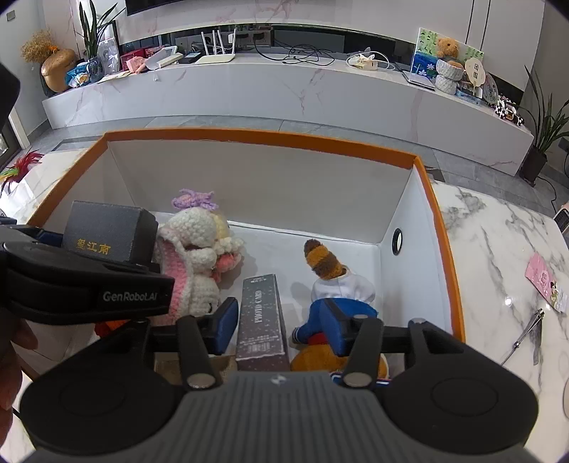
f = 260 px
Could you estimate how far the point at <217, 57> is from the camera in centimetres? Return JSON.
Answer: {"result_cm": 111.0}
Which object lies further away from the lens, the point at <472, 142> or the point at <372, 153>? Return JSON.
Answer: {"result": "point at <472, 142>"}
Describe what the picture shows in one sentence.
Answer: A black gripper is positioned at a white box with brown edges that holds several plush toys and a grey box-shaped item, on a white marbled surface with a cluttered white ledge behind it.
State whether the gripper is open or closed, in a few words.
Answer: The gripper is open.
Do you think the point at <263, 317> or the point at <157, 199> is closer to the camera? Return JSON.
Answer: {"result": "point at <263, 317>"}
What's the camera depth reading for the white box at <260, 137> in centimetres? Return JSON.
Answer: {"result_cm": 19.6}
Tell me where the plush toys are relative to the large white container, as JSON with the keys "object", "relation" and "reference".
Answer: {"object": "plush toys", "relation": "in", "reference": "large white container"}
